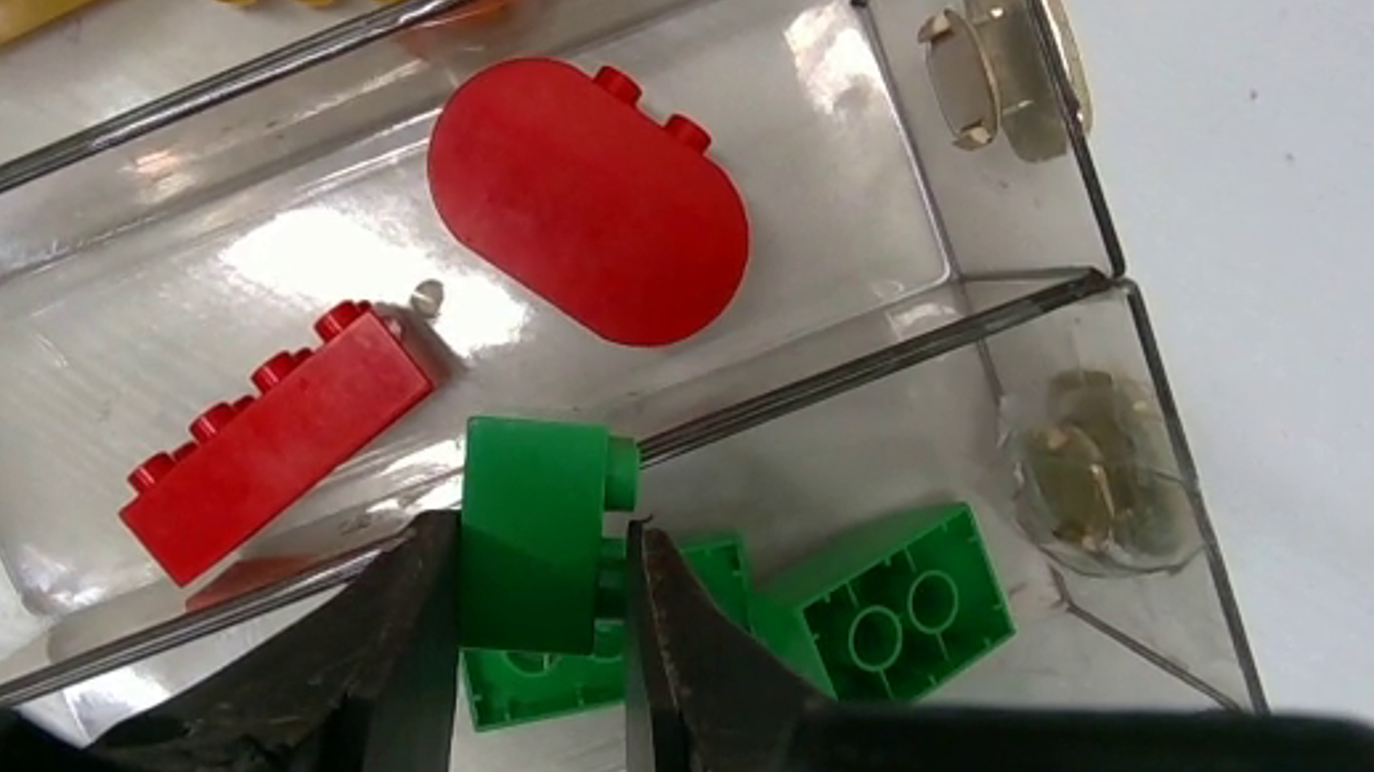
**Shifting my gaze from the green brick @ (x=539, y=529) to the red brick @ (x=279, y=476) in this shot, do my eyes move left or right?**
left

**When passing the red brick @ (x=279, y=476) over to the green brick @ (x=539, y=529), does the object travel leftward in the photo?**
no

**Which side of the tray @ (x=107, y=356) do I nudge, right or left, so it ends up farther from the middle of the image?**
right

